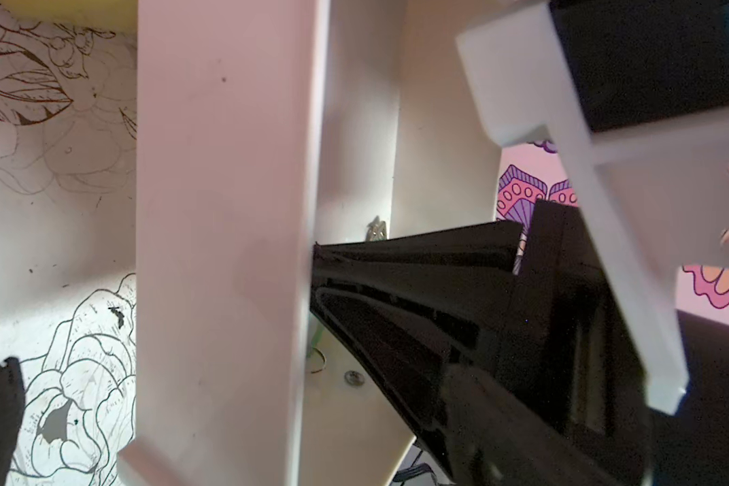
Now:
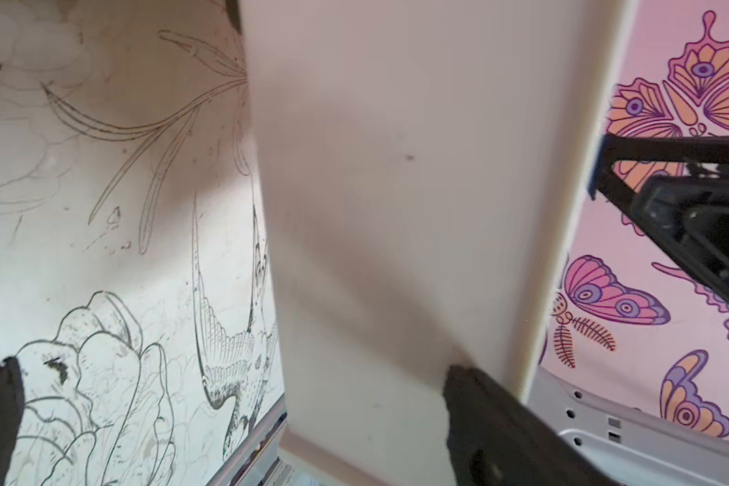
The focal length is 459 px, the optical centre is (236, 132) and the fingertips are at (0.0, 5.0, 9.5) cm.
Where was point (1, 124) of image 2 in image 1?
[93, 132]
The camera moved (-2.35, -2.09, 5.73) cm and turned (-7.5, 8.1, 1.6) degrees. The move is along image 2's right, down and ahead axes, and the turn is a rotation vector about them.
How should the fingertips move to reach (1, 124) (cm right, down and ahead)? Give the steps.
Same point in image 1: (93, 132)
Lens distortion: small
Corrected for the turn = (93, 132) rotated by (7.5, -8.1, -1.6) degrees = (16, 75)
Shift in y = 75 − 124 = -49 px
Pixels from centre = 75 − 132 = -57 px
Depth = (focal length × move down − pixels from centre × move ahead) ÷ shift = (459 × (-2.09) − (-57) × 5.73) ÷ (-49) = (-959.31 − (-326.61)) ÷ (-49) = -632.7 ÷ (-49) = 12.9 cm
Right of the camera = (x − centre x) × depth ÷ focal length = (1 − 236) × 12.9 ÷ 459 = -6.6 cm
Down from the camera = (y − centre y) × depth ÷ focal length = (124 − 132) × 12.9 ÷ 459 = -0.2 cm
Offset = (right, down, depth) − fingertips = (-6.6, -0.2, 12.9) − (0.0, 5.0, 9.5) = (-6.6, -5.2, 3.4) cm
If I closed now, would that point be between the fingertips? no
